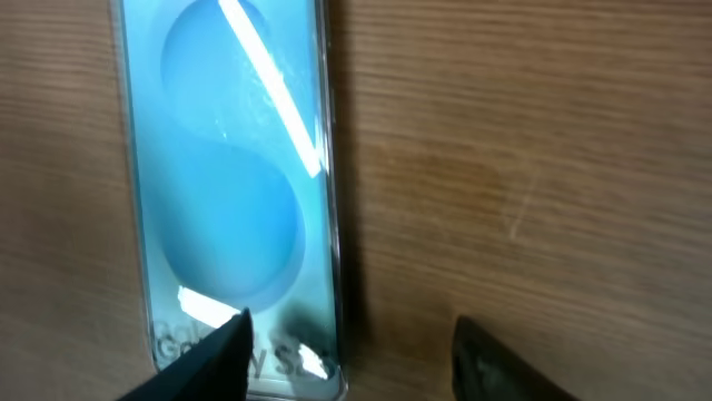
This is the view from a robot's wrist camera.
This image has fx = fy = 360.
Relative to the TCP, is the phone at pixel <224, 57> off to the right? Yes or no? no
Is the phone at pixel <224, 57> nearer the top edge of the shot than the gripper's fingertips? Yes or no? yes
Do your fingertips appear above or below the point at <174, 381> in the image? above
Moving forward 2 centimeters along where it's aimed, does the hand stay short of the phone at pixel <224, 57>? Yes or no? yes
